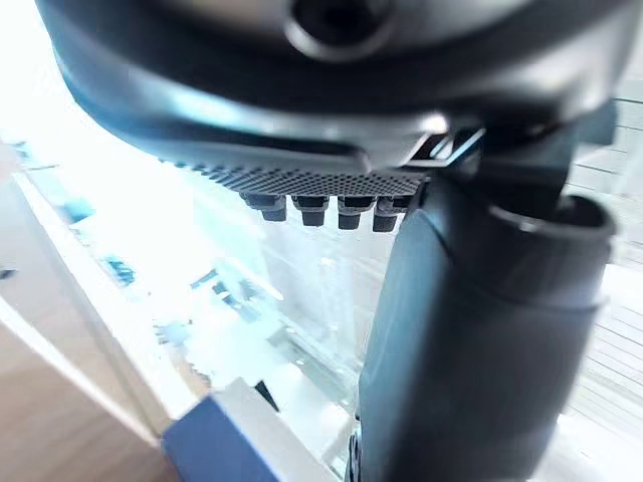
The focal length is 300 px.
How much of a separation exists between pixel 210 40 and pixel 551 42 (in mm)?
42

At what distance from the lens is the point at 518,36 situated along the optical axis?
0.036 metres

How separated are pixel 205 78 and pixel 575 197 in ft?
0.187

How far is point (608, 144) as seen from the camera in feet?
0.148

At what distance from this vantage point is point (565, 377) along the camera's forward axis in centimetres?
4.8

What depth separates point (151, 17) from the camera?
0.120 ft

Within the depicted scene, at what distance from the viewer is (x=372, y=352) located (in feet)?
0.221

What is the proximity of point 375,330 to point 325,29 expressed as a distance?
55 millimetres

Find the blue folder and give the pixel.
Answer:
[217, 447]

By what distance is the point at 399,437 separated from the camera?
0.061m

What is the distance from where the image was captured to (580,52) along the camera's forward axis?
1.41 inches

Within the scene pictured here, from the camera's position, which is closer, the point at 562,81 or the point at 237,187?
the point at 562,81

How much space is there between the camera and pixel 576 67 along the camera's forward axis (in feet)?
0.122

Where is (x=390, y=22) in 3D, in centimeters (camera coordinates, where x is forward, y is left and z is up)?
(3.7, -0.7, 2.9)

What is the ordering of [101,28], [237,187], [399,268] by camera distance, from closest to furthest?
[101,28]
[399,268]
[237,187]

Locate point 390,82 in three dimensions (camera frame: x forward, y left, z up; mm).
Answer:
(41, -8, 24)

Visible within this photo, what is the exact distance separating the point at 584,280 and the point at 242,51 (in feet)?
0.187

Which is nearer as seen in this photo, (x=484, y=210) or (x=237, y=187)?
(x=484, y=210)
